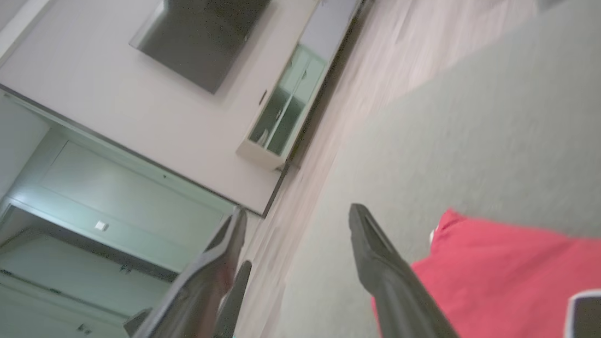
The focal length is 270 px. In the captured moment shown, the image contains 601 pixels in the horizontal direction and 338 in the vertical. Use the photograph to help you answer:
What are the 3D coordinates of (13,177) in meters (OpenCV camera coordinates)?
(-2.866, 0.077, 2.510)

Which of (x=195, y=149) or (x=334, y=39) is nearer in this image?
(x=195, y=149)

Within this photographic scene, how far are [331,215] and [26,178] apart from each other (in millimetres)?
3513

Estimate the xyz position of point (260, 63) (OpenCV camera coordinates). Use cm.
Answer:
(-37.8, -98.3, 259.2)

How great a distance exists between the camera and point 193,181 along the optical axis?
7.365 ft

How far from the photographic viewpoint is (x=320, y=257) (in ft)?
1.53

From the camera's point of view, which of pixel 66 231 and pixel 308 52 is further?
pixel 66 231

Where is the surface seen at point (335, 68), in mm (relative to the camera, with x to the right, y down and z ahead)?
(365, -1045, 2906)

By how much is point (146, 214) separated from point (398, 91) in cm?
276.9

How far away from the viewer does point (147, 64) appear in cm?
220.8

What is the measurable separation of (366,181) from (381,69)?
4.914 ft

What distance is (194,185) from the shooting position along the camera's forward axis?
2.27 metres

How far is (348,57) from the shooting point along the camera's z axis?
264.2cm

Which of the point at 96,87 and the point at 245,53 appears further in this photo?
the point at 245,53

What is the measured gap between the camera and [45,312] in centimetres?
254.1

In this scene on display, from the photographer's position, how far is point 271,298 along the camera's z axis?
4.794 ft

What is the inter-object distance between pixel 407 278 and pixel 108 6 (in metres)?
2.93

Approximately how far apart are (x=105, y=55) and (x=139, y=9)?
479mm

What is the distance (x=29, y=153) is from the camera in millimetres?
2570

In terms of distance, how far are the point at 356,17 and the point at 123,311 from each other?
14.080ft

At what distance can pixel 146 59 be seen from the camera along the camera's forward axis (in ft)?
7.25
